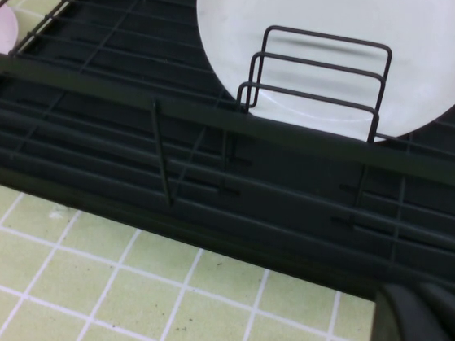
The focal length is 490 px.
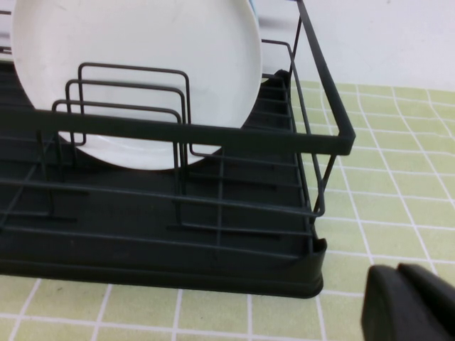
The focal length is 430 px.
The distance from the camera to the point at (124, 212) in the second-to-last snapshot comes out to 369 millimeters.
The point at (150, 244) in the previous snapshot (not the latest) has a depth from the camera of 365 millimeters.
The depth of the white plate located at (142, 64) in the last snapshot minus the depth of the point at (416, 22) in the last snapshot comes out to -175 millimeters.
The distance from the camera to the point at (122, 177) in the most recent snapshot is 381 millimeters.
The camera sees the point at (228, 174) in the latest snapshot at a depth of 394 millimeters.
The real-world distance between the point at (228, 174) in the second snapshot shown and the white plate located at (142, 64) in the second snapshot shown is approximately 120 millimeters.
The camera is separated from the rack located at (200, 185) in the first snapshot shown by 381 millimeters.
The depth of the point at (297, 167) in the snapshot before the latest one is 391 millimeters.
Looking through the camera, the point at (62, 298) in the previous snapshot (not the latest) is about 337 millimeters away.
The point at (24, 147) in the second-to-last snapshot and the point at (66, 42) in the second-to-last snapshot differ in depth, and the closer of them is the point at (24, 147) in the second-to-last snapshot.
